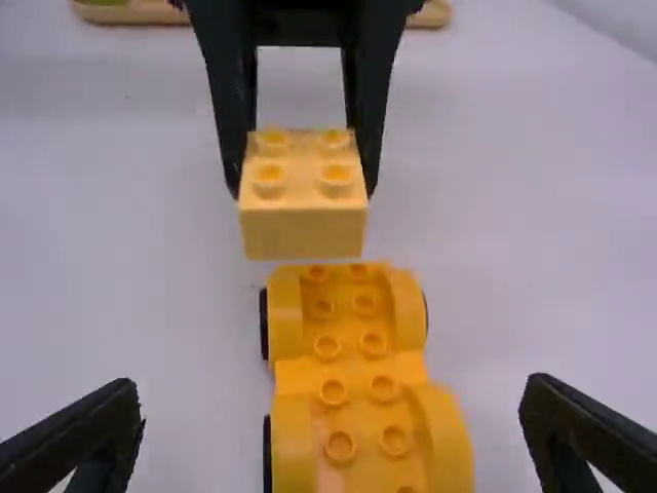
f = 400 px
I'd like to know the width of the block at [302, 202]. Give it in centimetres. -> 3.2
